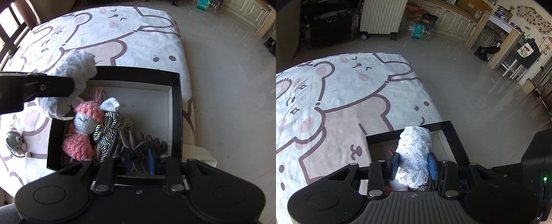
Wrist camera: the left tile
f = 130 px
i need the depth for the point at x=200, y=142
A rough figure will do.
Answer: About 417 mm
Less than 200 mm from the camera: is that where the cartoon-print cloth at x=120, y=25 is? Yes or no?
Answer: No
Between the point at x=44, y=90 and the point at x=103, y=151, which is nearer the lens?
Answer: The point at x=44, y=90
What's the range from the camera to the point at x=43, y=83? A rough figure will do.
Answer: About 72 mm
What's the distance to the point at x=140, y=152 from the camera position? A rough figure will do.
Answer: About 145 mm
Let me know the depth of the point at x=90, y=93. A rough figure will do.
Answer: About 252 mm
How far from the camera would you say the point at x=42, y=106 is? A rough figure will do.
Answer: About 98 mm
